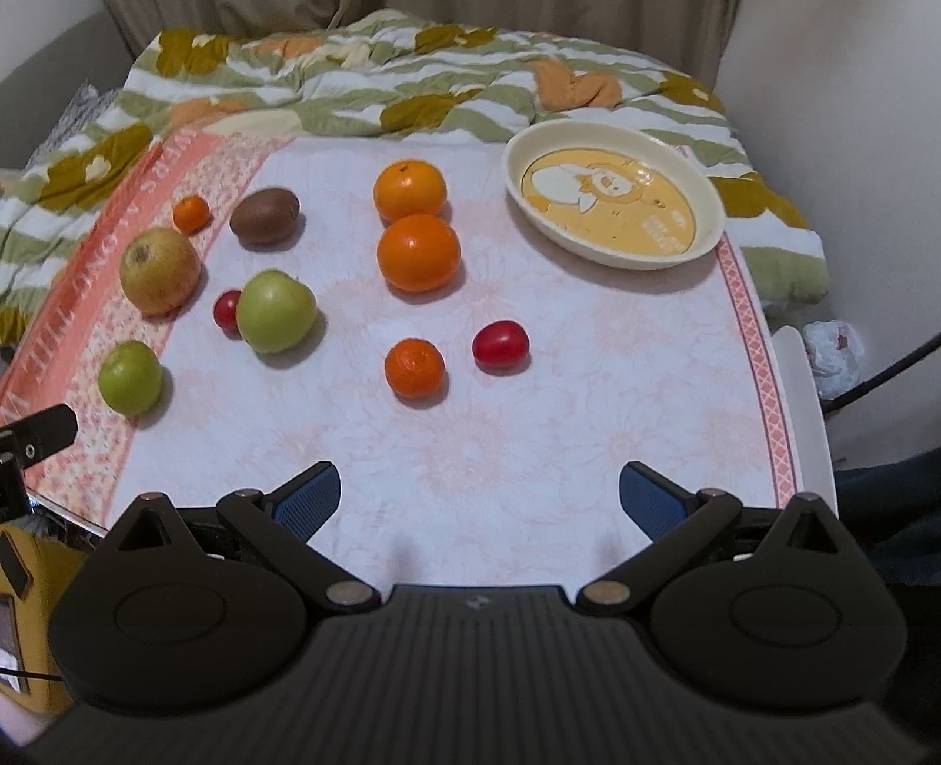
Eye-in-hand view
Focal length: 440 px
1. From the camera's perspective, is 'to the left of the kiwi seen at (266, 216)' a wrong description of where the cherry tomato seen at (501, 343) is?
Yes.
2. Suppose a bug flipped the camera feed horizontally. Would the green apple seen at (276, 312) then show up to the left or right of the cherry tomato seen at (501, 343)?
Right.
